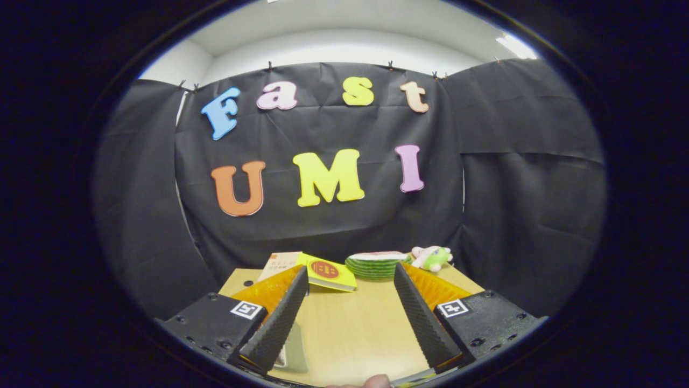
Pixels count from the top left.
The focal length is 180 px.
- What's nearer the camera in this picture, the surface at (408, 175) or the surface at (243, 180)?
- The surface at (243, 180)
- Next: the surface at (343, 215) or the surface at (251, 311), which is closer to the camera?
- The surface at (251, 311)
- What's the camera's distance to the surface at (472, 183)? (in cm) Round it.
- 96 centimeters
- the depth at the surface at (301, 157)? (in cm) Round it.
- 86 centimeters
